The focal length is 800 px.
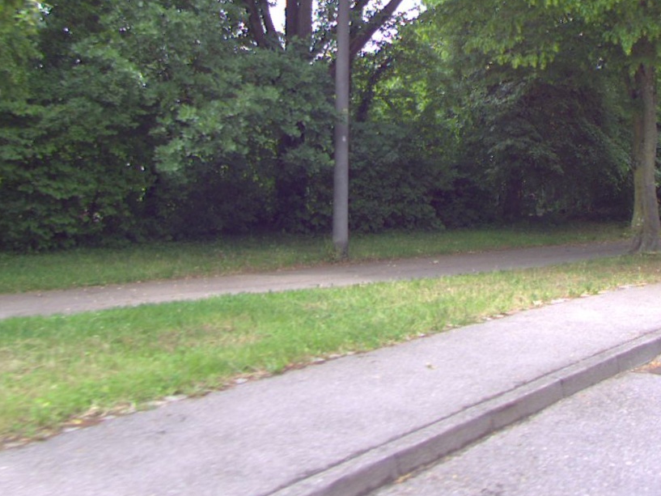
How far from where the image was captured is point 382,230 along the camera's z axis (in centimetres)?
2081

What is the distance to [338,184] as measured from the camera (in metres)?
16.4

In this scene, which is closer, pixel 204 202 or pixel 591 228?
pixel 204 202

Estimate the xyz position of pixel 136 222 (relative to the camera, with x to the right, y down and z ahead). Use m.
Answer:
(-4.24, -0.55, 17.43)

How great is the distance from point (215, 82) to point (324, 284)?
5.21 meters

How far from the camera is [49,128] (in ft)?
48.8

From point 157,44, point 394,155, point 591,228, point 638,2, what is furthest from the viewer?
point 591,228

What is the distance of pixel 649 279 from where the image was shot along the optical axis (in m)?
11.3

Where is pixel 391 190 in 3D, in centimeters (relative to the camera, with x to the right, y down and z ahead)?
(157, -142, 2062)

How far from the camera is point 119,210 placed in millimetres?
16153

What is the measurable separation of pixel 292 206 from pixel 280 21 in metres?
5.85

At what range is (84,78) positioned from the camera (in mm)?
15789

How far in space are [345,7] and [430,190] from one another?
344 inches

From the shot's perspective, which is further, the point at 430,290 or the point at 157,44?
the point at 157,44

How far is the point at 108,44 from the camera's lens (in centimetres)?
1515

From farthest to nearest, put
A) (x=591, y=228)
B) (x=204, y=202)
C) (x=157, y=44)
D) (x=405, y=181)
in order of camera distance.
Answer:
(x=591, y=228) → (x=405, y=181) → (x=204, y=202) → (x=157, y=44)

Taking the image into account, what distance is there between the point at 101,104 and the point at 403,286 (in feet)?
26.3

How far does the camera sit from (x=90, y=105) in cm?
1438

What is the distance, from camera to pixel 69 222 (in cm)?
1541

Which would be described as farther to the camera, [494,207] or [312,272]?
[494,207]

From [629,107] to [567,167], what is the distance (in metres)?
8.97

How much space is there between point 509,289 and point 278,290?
2.94 metres

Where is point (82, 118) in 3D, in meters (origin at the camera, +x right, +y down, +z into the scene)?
(-4.62, -2.32, 14.74)
